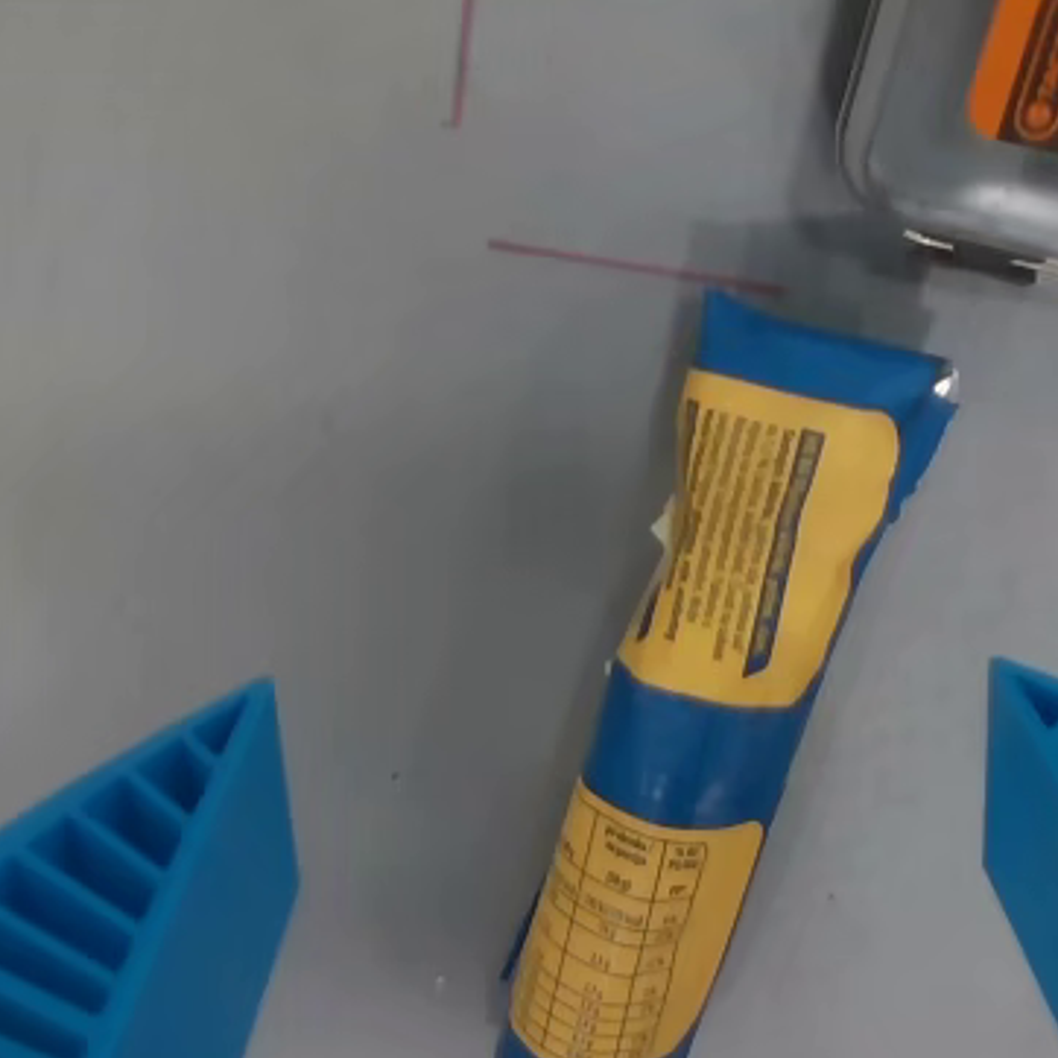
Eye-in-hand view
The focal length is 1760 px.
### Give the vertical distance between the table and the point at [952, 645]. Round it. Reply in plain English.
Relative to the table, the height of the point at [952, 645] is 0 centimetres.

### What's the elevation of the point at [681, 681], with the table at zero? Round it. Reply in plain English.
The point at [681, 681] is 3 centimetres above the table.

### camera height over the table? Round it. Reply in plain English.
The camera is 27 centimetres above the table.

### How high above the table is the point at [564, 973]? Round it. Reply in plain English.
Relative to the table, the height of the point at [564, 973] is 3 centimetres.

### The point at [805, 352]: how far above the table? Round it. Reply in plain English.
The point at [805, 352] is 2 centimetres above the table.

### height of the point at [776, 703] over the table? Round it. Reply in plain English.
Measured up from the table, the point at [776, 703] is at 3 centimetres.

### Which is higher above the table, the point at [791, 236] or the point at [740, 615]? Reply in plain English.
Of the point at [791, 236] and the point at [740, 615], the point at [740, 615] is higher.

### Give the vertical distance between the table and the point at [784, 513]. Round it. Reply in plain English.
Measured up from the table, the point at [784, 513] is at 3 centimetres.

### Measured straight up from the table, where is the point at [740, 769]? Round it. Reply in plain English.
The point at [740, 769] is 3 centimetres above the table.

